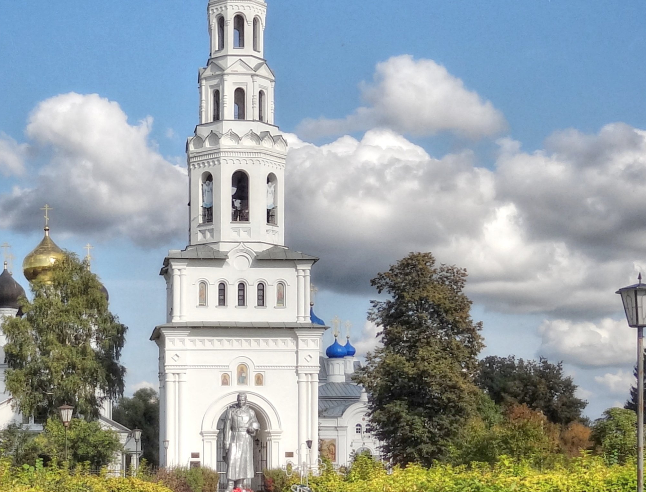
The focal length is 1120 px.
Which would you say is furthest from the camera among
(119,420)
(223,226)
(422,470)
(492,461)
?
(119,420)

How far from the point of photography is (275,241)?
140ft

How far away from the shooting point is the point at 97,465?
119 ft

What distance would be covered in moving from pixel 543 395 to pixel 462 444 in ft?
106

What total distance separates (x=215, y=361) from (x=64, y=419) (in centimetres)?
1405

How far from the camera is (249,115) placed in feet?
141

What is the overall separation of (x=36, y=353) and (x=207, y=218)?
8.25 meters

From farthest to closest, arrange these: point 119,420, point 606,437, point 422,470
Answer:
1. point 119,420
2. point 606,437
3. point 422,470

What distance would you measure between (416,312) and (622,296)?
26955 millimetres

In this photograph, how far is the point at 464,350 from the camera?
38.7 metres

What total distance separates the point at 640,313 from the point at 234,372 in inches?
1171

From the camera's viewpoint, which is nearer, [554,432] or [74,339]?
[74,339]

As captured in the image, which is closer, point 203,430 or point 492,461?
point 492,461

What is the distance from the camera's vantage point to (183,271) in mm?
41177

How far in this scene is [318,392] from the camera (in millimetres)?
56683

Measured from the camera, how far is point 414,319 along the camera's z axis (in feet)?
129

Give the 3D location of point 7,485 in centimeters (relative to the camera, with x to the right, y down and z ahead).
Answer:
(-336, 255, 1171)

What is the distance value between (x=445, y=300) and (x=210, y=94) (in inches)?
500

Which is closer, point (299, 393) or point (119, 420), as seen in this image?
point (299, 393)

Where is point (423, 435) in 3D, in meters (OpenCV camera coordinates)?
(3.27, 6.20, 37.06)

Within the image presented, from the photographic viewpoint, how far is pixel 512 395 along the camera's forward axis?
6437cm

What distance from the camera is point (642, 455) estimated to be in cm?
1124

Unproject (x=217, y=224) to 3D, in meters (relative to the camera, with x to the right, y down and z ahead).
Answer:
(-4.01, -0.82, 42.34)
